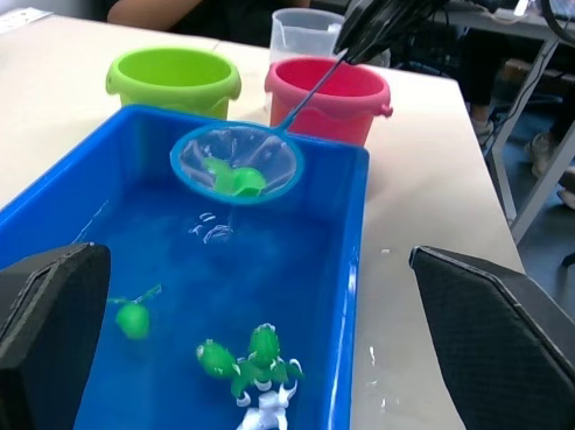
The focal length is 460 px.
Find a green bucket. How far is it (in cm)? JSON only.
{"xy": [147, 71], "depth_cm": 46.4}
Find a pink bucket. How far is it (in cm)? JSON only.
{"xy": [338, 114], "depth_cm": 39.2}
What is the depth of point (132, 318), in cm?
26.2
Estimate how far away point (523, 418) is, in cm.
6.6
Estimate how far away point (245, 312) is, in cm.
29.3
